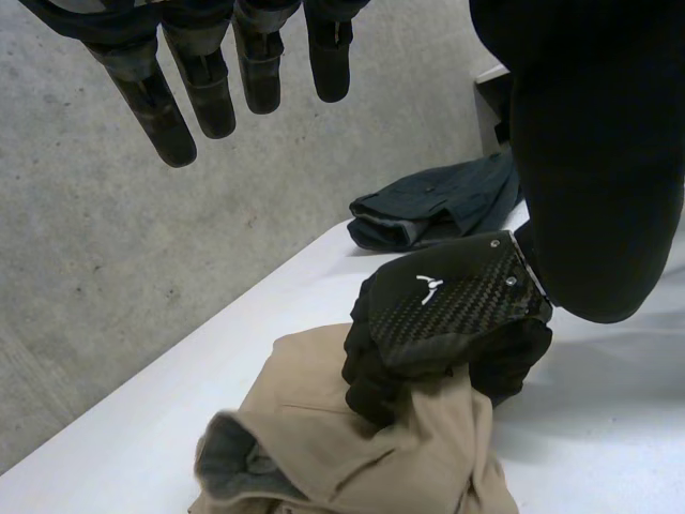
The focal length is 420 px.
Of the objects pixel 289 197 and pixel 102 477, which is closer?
pixel 102 477

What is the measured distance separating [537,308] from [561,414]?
0.101m

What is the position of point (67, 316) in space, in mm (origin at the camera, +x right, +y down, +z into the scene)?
(-384, 78, 581)

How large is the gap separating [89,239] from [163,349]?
0.667 feet

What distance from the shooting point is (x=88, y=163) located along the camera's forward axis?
24.08 inches

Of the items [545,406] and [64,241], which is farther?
[64,241]

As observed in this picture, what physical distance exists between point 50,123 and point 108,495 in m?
0.492

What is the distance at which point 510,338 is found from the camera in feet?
0.764

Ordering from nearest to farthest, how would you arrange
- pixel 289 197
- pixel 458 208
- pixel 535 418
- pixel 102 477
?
pixel 535 418, pixel 102 477, pixel 458 208, pixel 289 197

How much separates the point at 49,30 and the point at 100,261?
33.2 cm

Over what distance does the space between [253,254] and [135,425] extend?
0.394 meters

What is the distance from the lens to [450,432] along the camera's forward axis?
229mm

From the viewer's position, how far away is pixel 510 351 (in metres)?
0.242

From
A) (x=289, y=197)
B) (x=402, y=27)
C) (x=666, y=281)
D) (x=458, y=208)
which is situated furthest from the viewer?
(x=402, y=27)

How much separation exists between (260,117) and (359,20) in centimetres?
47.8

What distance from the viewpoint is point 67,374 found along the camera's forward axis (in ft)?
1.893

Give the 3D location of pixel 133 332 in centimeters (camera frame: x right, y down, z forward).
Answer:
(-32.4, 11.1, 64.4)

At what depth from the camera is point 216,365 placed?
21.45 inches

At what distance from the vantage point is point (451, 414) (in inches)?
9.18

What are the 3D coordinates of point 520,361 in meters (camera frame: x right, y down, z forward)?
(0.102, 0.058, 0.242)

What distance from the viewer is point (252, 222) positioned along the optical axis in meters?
0.820

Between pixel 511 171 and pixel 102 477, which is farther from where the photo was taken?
pixel 511 171

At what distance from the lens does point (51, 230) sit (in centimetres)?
57.4
